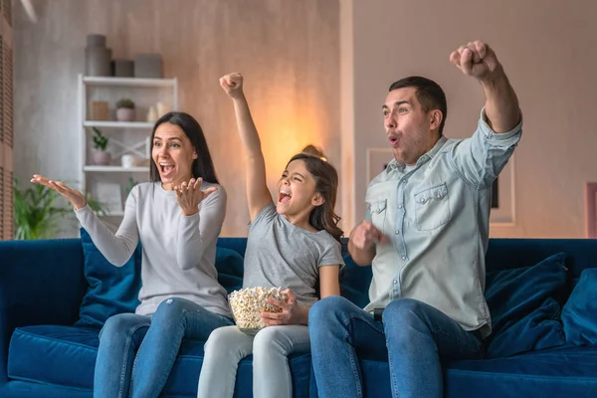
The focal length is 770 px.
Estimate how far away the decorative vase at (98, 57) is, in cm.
572.7
